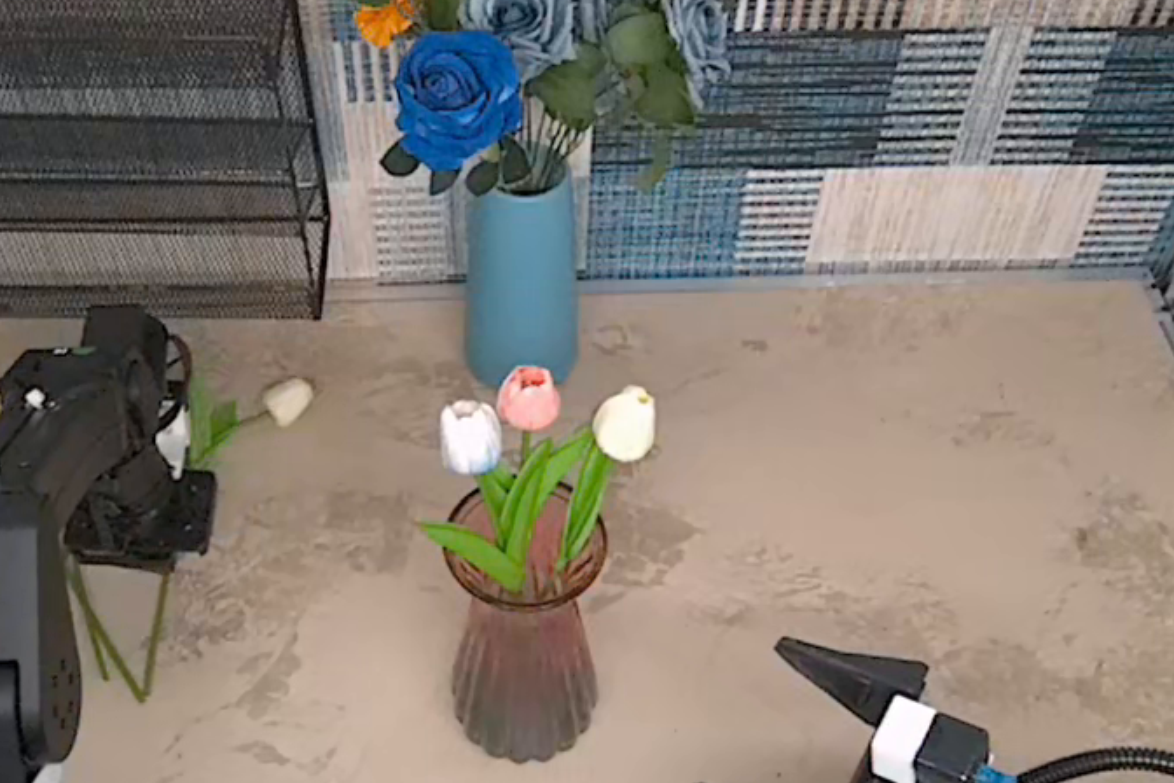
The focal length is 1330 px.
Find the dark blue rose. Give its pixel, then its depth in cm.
(462, 93), 71.7 cm
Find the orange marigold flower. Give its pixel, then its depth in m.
(381, 25), 0.960 m
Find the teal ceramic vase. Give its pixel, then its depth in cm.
(523, 271), 106.8 cm
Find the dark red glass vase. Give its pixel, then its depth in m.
(524, 692), 0.870 m
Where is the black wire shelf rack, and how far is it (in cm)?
(49, 123), 112.8 cm
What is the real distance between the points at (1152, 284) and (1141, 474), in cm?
25.8
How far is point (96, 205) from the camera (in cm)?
117.9
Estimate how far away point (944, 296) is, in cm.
124.6
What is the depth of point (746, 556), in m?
1.054
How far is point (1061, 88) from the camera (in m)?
1.144
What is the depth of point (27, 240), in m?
1.213
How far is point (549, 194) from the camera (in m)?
1.009
